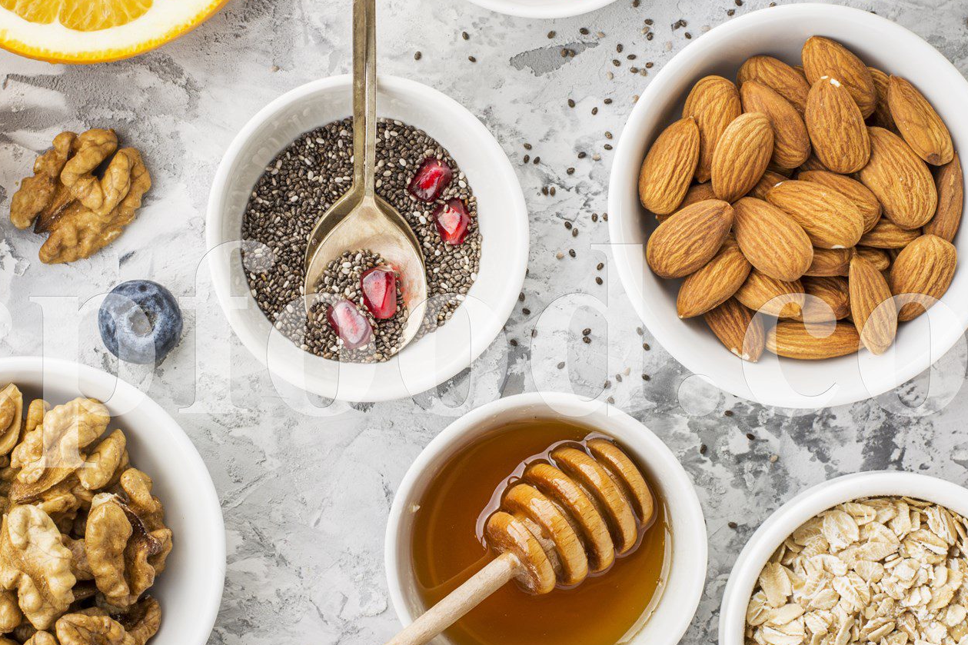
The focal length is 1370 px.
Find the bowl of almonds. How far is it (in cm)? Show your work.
Position in the image: (807, 204)
Opposite edges: (740, 395), (878, 17)
Apparent size = sqrt((878 - 740)^2 + (395 - 17)^2) = 402 px
Physical size ≈ 8.7 cm
Depth = focal length * physical size / apparent size = 1370 * 8.7 / 402 = 29.6 cm
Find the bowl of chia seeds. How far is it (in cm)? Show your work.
Position in the image: (357, 286)
Opposite edges: (206, 231), (526, 252)
Apparent size = sqrt((526 - 206)^2 + (252 - 231)^2) = 321 px
Physical size ≈ 7.4 cm
Depth = focal length * physical size / apparent size = 1370 * 7.4 / 321 = 31.6 cm
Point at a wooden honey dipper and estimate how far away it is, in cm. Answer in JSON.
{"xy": [529, 549], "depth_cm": 29.2}
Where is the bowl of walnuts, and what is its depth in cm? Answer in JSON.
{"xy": [21, 558], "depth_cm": 28.1}
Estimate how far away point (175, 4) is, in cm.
29.9
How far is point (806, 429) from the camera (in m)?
0.32
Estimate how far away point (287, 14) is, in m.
0.32
